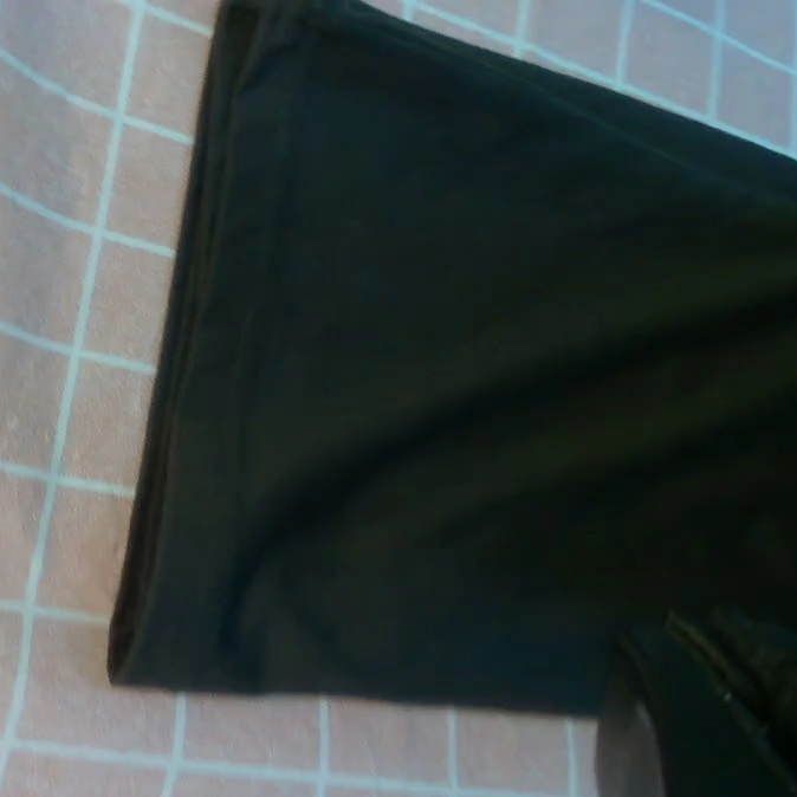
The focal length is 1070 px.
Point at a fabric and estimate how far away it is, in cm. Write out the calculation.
Pixel: (591, 374)
Endpoints: (562, 711), (609, 91)
Apparent size = sqrt((609 - 562)**2 + (711 - 91)**2) = 622 px
Real size ~ 23.4 cm
Depth = focal length * real size / apparent size = 1070 * 23.4 / 622 = 40.3 cm
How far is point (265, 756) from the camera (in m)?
0.324
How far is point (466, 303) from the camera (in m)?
0.373
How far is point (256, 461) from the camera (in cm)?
33.1
